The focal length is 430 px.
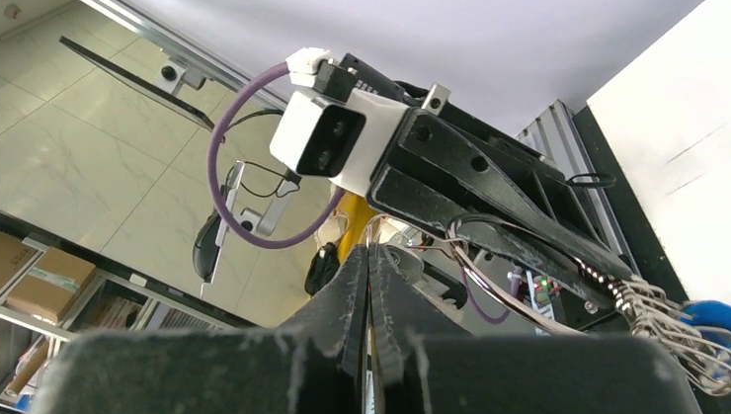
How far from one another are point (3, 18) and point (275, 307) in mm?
2513

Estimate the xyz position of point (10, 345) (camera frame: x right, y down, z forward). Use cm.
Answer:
(-188.6, 73.4, 229.2)

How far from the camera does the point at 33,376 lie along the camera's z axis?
2399mm

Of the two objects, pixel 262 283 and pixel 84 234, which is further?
pixel 262 283

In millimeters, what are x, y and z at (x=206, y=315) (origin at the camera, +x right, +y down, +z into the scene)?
(-938, 643, 2544)

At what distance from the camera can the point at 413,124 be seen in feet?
0.72

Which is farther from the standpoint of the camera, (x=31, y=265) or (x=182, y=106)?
(x=31, y=265)

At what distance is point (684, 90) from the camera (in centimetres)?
48.0

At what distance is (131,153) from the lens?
278.0 centimetres

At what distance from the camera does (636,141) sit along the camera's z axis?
1.660 ft

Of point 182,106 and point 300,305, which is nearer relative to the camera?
point 182,106

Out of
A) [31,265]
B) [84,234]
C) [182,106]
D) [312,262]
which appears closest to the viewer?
[182,106]

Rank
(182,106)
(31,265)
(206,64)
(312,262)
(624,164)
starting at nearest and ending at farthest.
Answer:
1. (624,164)
2. (182,106)
3. (206,64)
4. (31,265)
5. (312,262)

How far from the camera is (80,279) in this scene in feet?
7.36

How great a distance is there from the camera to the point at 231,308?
2577 mm

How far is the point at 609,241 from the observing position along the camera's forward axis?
0.47 metres

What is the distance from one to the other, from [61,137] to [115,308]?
1.13 m

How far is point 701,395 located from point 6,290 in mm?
2710

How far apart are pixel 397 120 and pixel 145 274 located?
255.3 centimetres

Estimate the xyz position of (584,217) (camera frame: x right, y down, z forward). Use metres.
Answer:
(0.117, 0.006, 0.224)

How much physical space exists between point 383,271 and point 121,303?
2.74 meters

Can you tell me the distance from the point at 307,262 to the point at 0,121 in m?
2.02

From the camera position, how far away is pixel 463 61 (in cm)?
68.3
